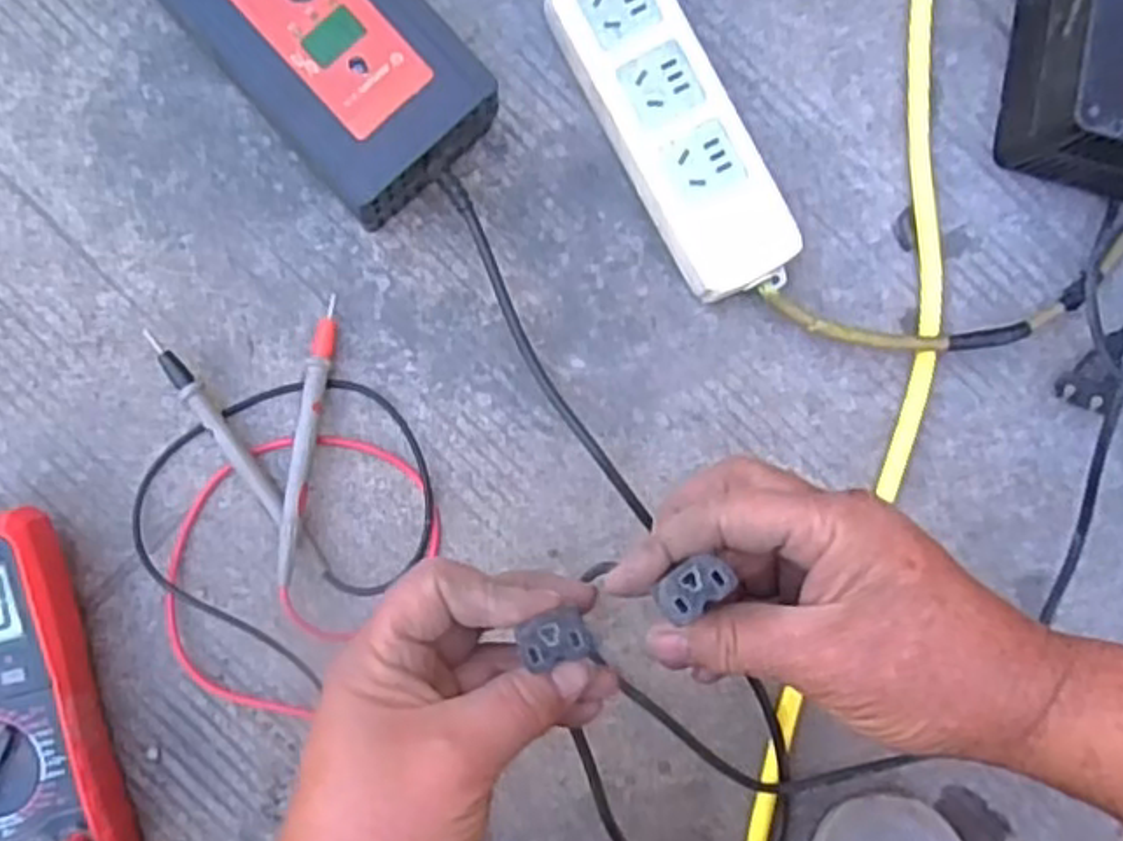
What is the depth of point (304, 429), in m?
0.475
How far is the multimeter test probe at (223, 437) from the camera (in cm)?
47.8
